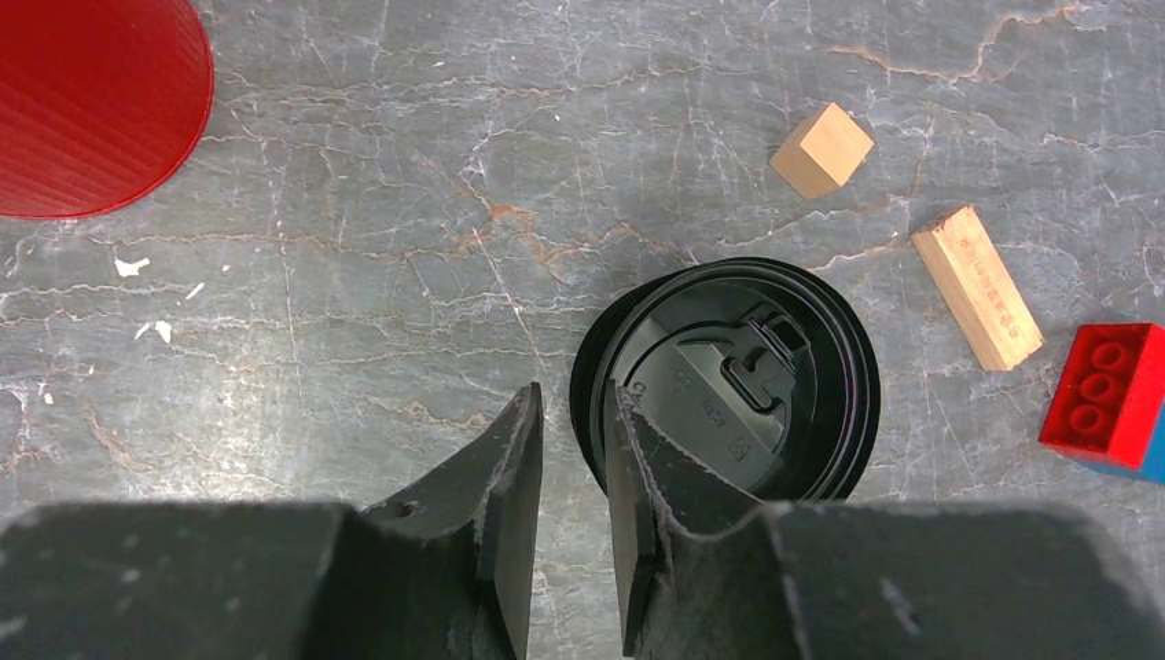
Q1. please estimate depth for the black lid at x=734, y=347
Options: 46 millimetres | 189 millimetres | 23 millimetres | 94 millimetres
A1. 189 millimetres

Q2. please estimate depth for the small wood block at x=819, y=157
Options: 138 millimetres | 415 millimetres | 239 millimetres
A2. 239 millimetres

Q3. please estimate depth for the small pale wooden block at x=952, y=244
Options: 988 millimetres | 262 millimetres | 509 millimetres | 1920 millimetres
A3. 262 millimetres

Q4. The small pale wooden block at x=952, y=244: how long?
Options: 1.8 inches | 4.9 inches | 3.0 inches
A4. 3.0 inches

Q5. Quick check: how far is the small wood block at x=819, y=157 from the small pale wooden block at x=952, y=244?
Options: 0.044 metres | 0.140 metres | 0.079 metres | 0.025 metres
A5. 0.079 metres

